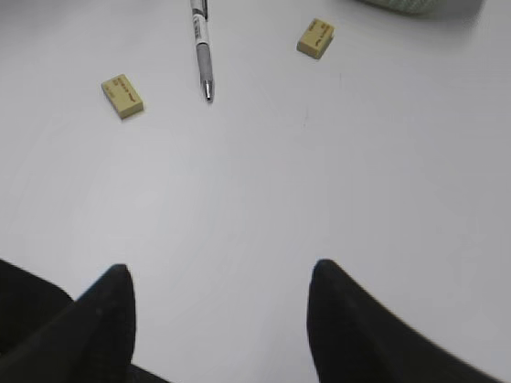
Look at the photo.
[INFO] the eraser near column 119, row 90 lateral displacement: Left 8.0 cm
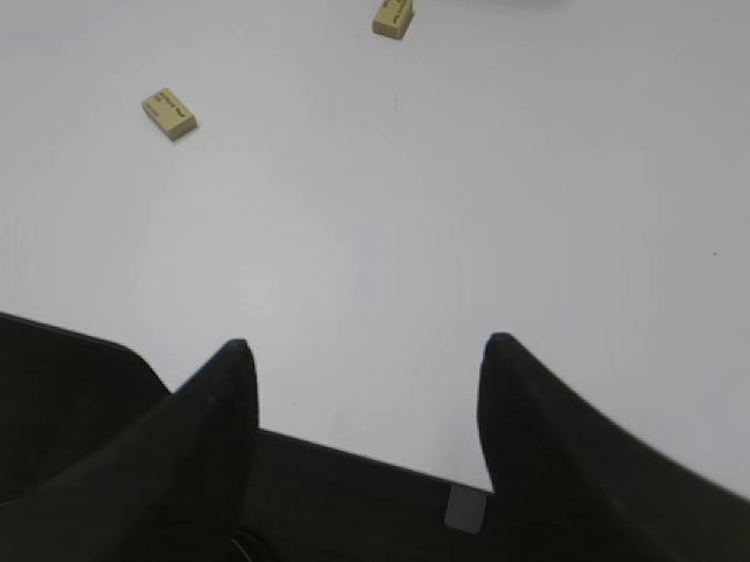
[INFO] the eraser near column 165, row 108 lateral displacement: Left 13.0 cm
